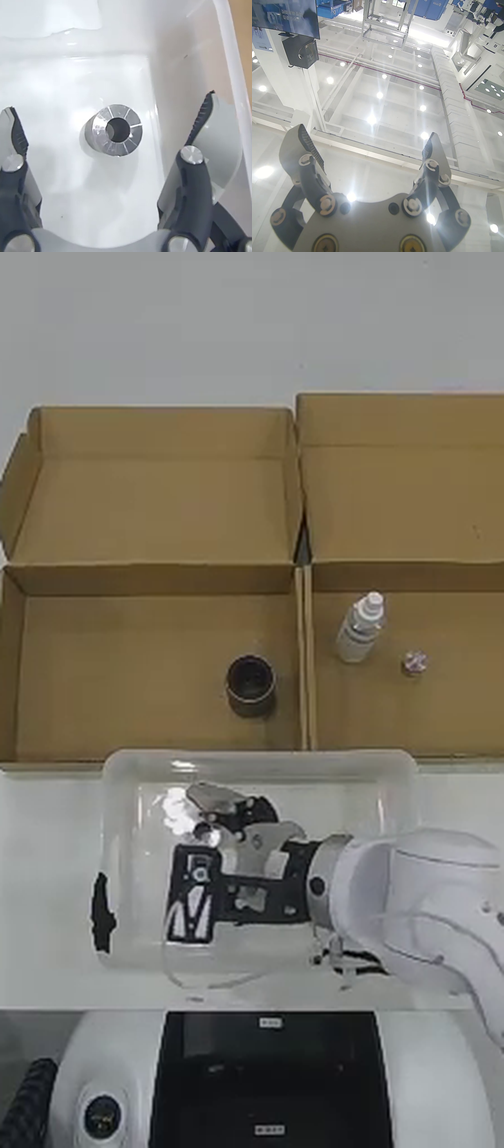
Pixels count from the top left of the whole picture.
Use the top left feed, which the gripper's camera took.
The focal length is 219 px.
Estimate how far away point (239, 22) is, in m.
0.260
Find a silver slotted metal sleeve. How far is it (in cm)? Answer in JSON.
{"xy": [113, 131], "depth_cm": 16.1}
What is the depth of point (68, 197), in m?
0.191
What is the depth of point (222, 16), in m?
0.138
